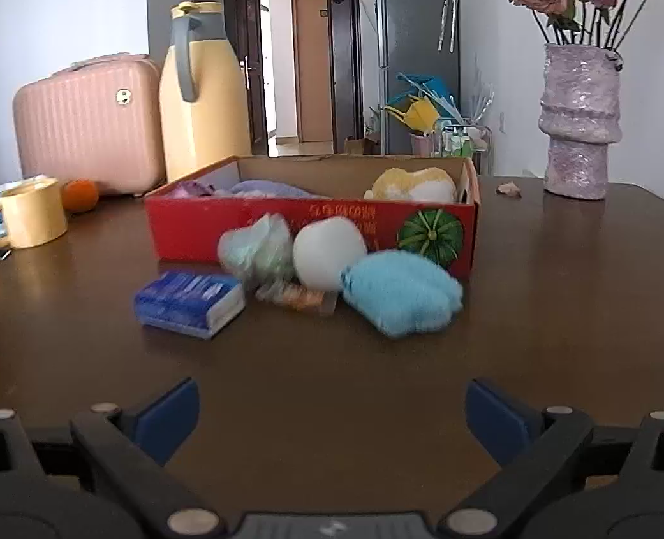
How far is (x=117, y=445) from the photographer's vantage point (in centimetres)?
8.0

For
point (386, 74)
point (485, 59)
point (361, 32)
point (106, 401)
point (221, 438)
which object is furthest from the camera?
point (361, 32)

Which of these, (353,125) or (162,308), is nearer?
(162,308)

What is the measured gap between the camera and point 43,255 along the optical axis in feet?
1.74

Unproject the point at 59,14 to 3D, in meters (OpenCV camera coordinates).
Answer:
(-1.888, -1.766, 2.542)

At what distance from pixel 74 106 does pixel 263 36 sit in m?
4.70

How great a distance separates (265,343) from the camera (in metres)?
0.34

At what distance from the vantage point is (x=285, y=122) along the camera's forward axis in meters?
5.20

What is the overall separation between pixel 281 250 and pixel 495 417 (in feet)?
0.96

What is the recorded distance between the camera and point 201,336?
34.3cm

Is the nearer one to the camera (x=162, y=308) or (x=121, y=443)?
(x=121, y=443)

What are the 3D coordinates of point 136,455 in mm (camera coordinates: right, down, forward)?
(-36, 34, 77)

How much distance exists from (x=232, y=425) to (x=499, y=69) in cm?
213.8

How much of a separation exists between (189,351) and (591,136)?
625 mm

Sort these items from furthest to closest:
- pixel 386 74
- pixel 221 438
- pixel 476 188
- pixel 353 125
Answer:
pixel 353 125, pixel 386 74, pixel 476 188, pixel 221 438

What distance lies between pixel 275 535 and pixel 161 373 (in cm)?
27.1

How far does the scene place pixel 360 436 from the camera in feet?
0.80

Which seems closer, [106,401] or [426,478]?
[426,478]

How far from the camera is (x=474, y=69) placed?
2.47 metres

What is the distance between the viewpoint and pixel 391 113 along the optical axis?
2968 millimetres

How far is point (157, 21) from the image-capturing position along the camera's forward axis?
2.70 meters

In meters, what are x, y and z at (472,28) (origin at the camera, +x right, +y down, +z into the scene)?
(0.820, -1.415, 2.444)

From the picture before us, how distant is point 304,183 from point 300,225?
0.24 meters
